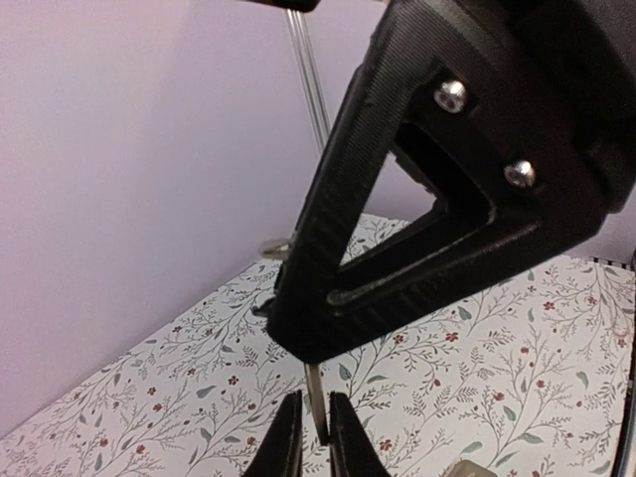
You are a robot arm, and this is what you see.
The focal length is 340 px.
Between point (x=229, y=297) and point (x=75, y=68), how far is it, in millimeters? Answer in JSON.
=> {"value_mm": 508}
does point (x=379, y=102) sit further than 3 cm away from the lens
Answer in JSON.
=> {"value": true}
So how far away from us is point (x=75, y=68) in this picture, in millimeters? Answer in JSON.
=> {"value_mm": 416}
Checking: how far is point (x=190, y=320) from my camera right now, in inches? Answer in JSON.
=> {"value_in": 23.4}
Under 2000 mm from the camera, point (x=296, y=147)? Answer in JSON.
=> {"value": true}
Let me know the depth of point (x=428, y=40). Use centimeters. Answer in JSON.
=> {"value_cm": 5.1}
